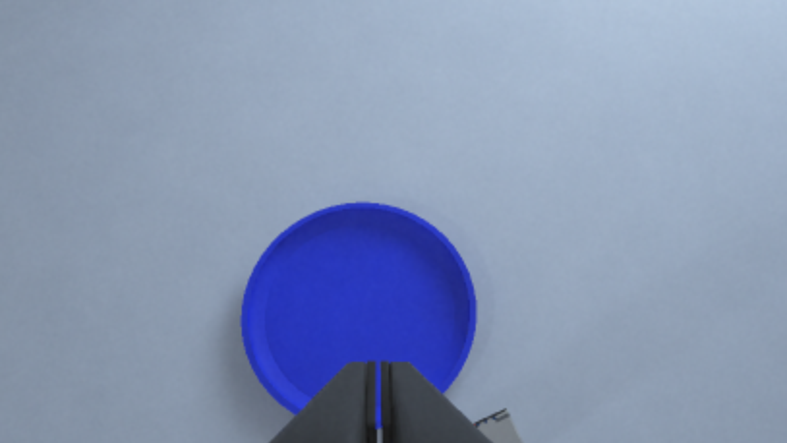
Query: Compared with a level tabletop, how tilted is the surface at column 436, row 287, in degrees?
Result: 0 degrees
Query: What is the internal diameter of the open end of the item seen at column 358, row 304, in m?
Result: 0.123 m
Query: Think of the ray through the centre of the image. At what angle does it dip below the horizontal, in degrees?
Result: 63 degrees
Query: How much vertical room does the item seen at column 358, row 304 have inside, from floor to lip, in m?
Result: 0.008 m
